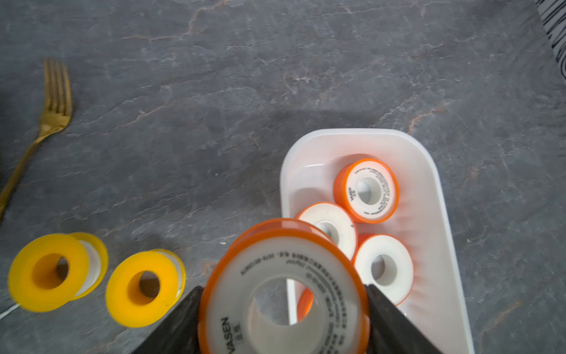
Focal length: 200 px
**Question:** closest to cam between the point at 384,140 and the point at 222,66?
**Answer:** the point at 384,140

**Question:** Depth to the point at 61,154, please.
**Answer:** 21.1 cm

**Question:** The point at 344,125 — depth?
**Answer:** 27.5 cm

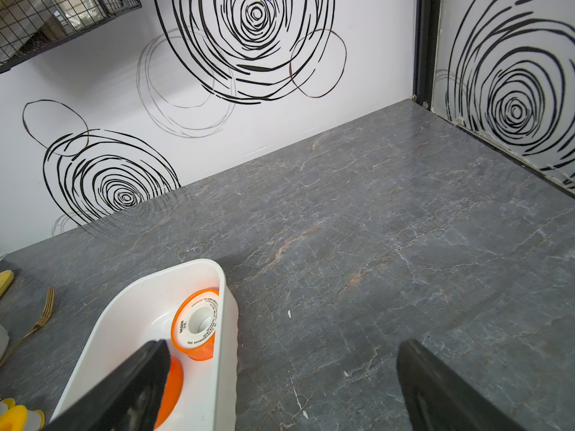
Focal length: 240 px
**Question:** closest to cam between the point at 372,405 and the point at 284,261?
**Answer:** the point at 372,405

**Question:** Depth to the point at 488,190, please.
**Answer:** 31.5 cm

**Question:** The point at 488,205 — depth?
**Answer:** 30.0 cm

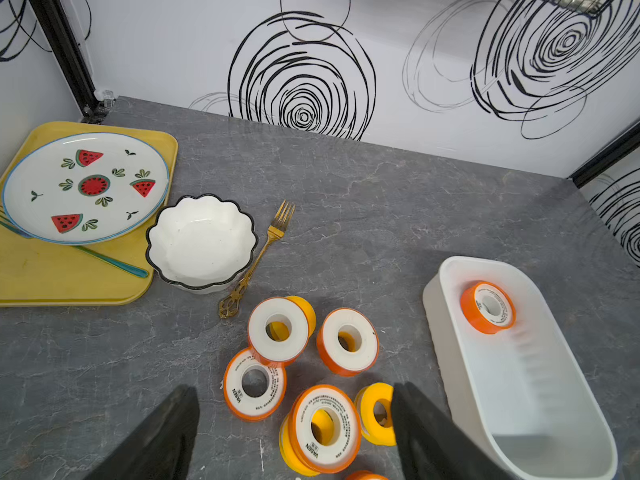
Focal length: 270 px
**Question:** closest to cam between the point at 412,105 and the point at 140,439?
**Answer:** the point at 140,439

**Question:** Depth to the point at 527,144, please.
**Answer:** 71.5 cm

**Question:** The point at 329,92 — depth?
**Answer:** 57.1 cm

